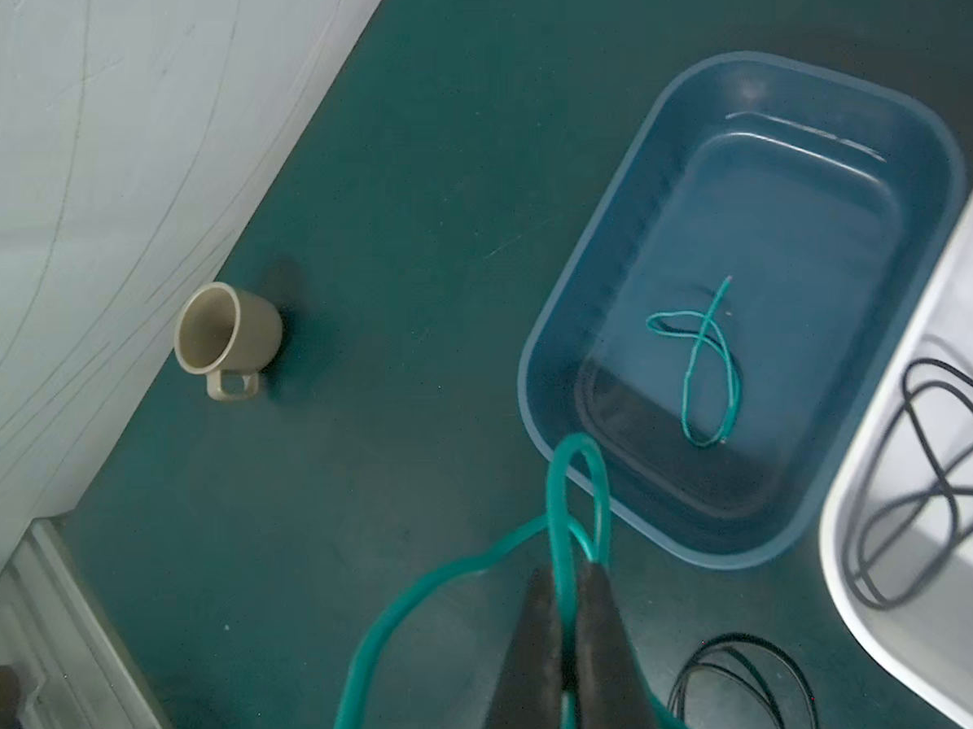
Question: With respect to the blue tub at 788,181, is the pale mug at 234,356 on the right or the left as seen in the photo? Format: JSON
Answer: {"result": "left"}

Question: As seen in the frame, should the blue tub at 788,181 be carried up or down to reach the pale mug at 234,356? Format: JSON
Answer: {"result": "down"}

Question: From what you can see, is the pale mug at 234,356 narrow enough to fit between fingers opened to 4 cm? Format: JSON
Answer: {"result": false}

